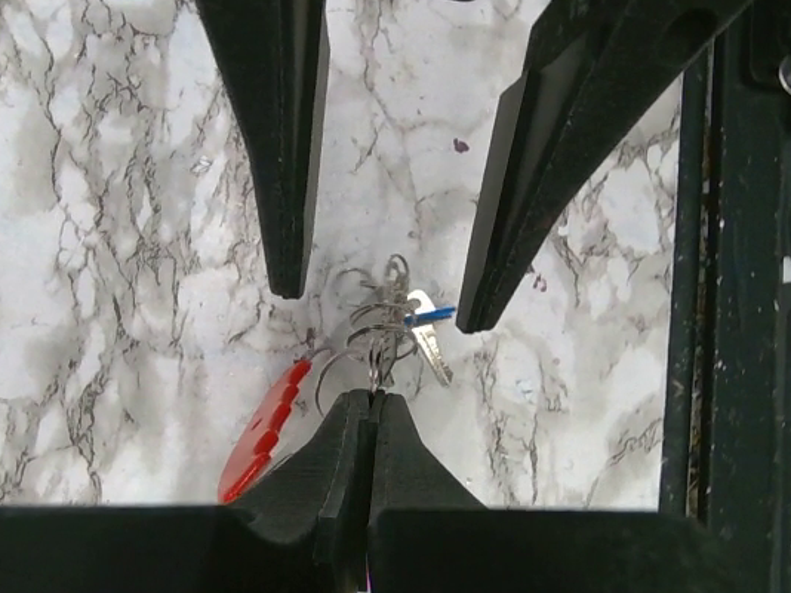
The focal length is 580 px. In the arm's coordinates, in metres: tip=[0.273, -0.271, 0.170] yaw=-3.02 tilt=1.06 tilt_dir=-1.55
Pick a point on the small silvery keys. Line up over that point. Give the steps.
Small silvery keys: at (428, 343)
Where the gripper would land: (337, 424)
Error right in the picture ≈ 0.048 m
Error up in the picture ≈ 0.044 m
Picture right, in the arm's axes = (cos(yaw), sin(yaw)) = (cos(-3.02), sin(-3.02)) = (-0.993, -0.121)
Picture up, in the arm's axes = (-sin(yaw), cos(yaw)) = (0.121, -0.993)
Move = error right × picture right + error up × picture up = 0.048 × (-0.993, -0.121) + 0.044 × (0.121, -0.993) = (-0.042, -0.049) m
Goal = tip + move = (0.273, -0.271) + (-0.042, -0.049) = (0.231, -0.320) m
Distance to move = √((-0.042)² + (-0.049)²) = 0.065 m
Lined up before the move (within 0.02 m)? 0.065 ≥ 0.02, so no
